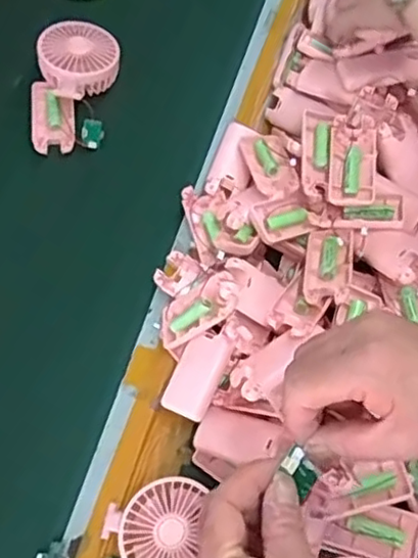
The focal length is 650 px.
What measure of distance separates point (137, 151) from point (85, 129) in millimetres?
154

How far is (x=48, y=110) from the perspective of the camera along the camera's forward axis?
30.26 inches

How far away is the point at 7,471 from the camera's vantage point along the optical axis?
2.554 ft

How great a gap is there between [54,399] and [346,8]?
1.835 feet

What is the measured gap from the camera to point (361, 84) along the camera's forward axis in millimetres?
664

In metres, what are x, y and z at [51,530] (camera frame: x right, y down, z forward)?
(-0.175, 0.283, 0.769)

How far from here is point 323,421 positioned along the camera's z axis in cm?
33.3

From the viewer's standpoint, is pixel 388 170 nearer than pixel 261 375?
No

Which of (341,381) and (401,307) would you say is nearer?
(341,381)

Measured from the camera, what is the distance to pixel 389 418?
0.302 metres

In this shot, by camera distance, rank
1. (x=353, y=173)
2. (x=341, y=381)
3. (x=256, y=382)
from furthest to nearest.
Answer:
(x=353, y=173)
(x=256, y=382)
(x=341, y=381)

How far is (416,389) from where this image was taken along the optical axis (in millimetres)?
292

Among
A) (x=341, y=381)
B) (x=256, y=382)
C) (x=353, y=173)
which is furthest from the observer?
(x=353, y=173)

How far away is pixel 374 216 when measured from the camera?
62.4cm

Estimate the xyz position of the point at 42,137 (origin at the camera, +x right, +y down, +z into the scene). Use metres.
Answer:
(-0.189, -0.163, 0.764)

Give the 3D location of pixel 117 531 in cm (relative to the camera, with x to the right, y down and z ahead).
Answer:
(-7.8, 21.9, 58.6)

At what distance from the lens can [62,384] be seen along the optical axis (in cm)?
82.7

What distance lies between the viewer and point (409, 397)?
0.293m

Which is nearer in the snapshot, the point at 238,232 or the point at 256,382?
the point at 256,382

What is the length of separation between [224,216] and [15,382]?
0.335m

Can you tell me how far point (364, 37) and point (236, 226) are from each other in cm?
24.7

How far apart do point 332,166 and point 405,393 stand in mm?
390

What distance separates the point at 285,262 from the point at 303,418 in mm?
389
